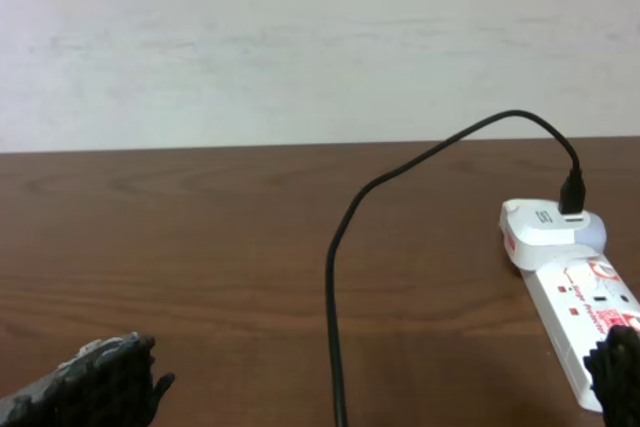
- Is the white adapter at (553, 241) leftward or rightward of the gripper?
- Right.
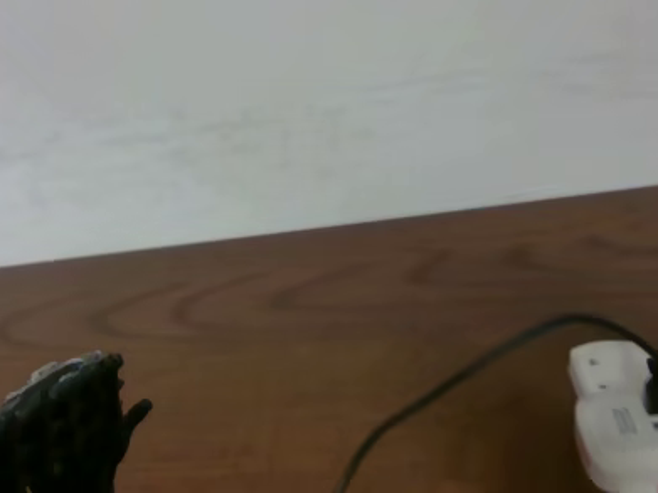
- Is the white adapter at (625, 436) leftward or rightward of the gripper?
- Right.
